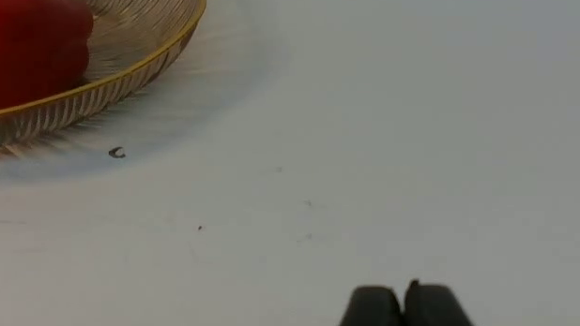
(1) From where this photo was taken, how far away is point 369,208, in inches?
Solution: approximately 13.7 inches
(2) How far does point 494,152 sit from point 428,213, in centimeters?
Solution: approximately 5.4 centimeters
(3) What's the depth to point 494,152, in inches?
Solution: approximately 14.8 inches
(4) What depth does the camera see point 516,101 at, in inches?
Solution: approximately 16.1 inches
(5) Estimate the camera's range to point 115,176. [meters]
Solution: approximately 0.377 meters
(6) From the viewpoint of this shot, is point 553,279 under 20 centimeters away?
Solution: no
